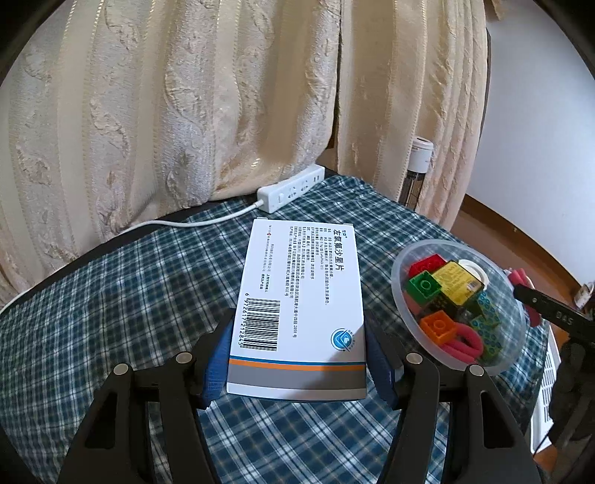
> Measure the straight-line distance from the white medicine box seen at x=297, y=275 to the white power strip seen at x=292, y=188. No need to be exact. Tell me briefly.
Roughly 350 millimetres in a straight line.
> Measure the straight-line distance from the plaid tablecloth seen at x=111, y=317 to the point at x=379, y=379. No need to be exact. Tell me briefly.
Roughly 332 millimetres in a straight line.
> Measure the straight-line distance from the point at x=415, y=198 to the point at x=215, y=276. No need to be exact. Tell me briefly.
Roughly 682 millimetres in a straight line.
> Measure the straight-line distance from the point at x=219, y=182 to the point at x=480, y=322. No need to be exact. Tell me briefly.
Roughly 490 millimetres in a straight line.
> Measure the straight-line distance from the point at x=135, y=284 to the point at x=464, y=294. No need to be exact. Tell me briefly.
Roughly 447 millimetres in a straight line.
